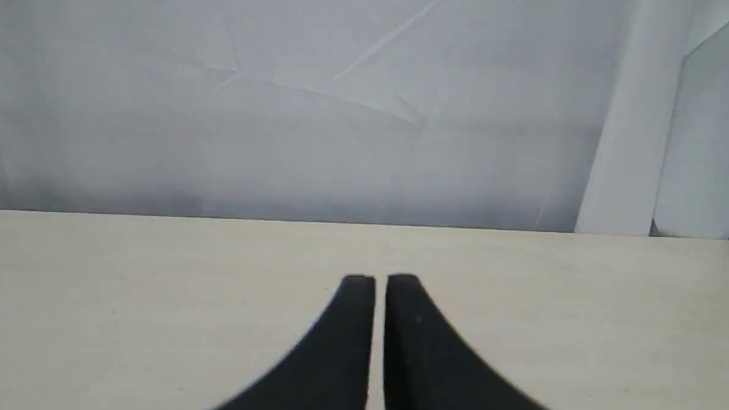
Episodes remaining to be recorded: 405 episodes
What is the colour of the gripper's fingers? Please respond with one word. Black
How much farther from the camera is the grey-white backdrop near column 286, row 110 than the spot at column 63, row 392? 0.282 meters
If I'm looking through this camera, how far away is the spot at column 318, row 270? 0.567 meters
Which sits closer to the camera, the spot at column 720, row 328 or the spot at column 15, row 75, in this frame? the spot at column 720, row 328
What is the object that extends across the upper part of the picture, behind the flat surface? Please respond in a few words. A creased, sheet-like backdrop
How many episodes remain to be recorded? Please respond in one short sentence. There are 405 episodes remaining to be recorded.
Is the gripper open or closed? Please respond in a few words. Almost completely closed
